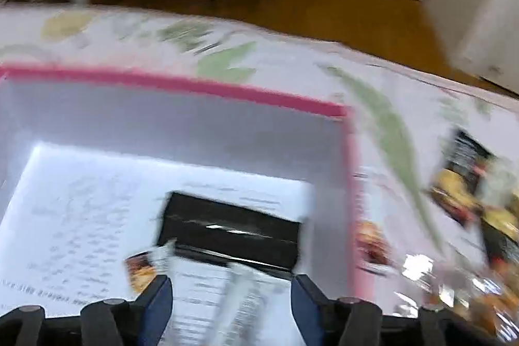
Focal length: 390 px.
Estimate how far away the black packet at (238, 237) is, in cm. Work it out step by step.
Actual size ≈ 11.7 cm
Edges: (161, 220), (299, 251)
Size in the image = √((299 - 161)² + (251 - 220)²) = 141 px
Distance from the camera = focal length · actual size / size in the image = 390 · 11.7 / 141 = 32.4 cm
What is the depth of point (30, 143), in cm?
34.8
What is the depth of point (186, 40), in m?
0.459
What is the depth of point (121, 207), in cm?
33.3
